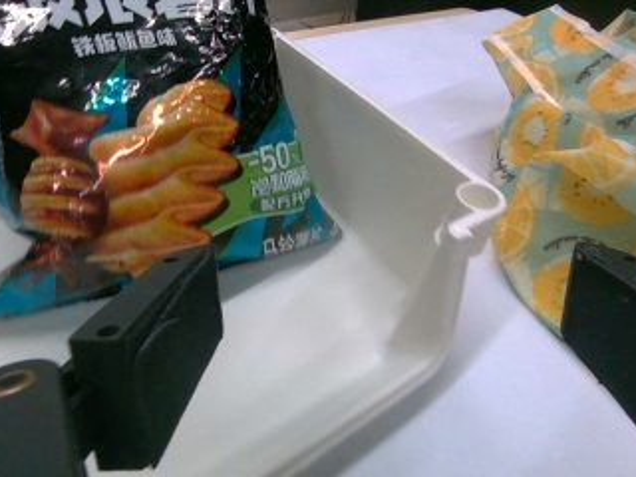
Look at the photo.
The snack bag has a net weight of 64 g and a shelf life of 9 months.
What is the depth value of the tray wall at pixel (376,189), in inches?
8.8
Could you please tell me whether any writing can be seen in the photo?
Yes, there is writing in view.
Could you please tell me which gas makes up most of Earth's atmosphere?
Nitrogen makes up most of Earth's atmosphere.
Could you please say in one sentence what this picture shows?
A shiny snack bag sits in a white plastic tray on a white surface, with a fruit-patterned item to the right and black gripper parts in the foreground.
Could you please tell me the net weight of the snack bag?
It is 64 g.
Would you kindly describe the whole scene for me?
A white plastic tray with a raised side rests on a white surface and holds a black and blue snack bag with Chinese writing. To the right of the tray is a pale green item printed with orange and yellow fruit slices. Black gripper parts are visible at the lower left and at the right edge.
